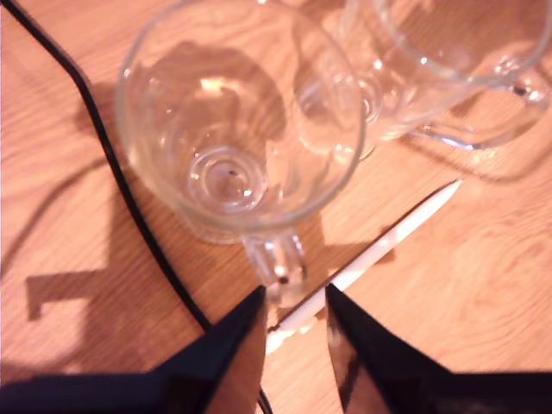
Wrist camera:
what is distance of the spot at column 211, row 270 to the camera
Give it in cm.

20.0

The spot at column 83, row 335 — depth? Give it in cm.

18.4

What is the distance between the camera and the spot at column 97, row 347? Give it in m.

0.184

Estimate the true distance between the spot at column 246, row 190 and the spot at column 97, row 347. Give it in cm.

10.4

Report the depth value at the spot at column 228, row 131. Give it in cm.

20.4

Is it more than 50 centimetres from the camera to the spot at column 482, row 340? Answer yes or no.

no

